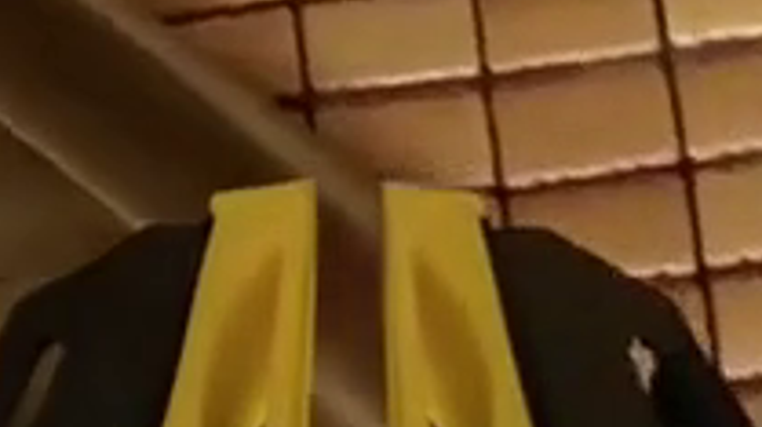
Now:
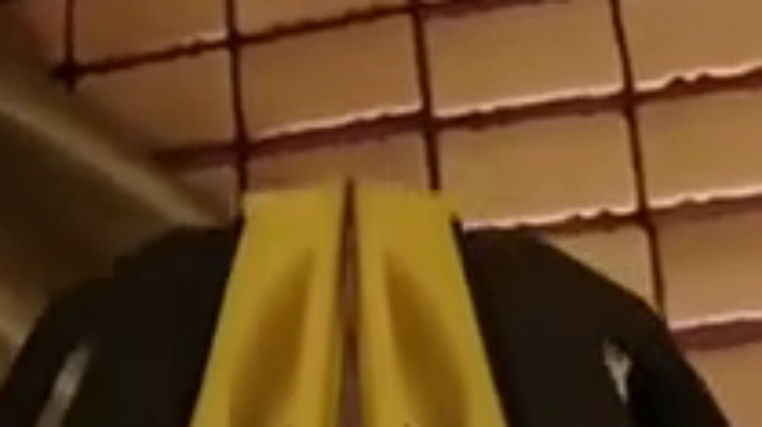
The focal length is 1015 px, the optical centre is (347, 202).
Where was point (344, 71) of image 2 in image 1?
out of view
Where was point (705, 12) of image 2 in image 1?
out of view
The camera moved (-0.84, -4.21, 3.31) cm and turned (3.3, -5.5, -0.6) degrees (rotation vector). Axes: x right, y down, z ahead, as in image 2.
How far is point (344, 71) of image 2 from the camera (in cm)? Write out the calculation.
Same point in image 1: out of view, so can't triangulate
Depth by eye ≈ 22.4 cm
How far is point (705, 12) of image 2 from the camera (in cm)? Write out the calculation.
Same point in image 1: out of view, so can't triangulate
Depth by eye ≈ 20.5 cm
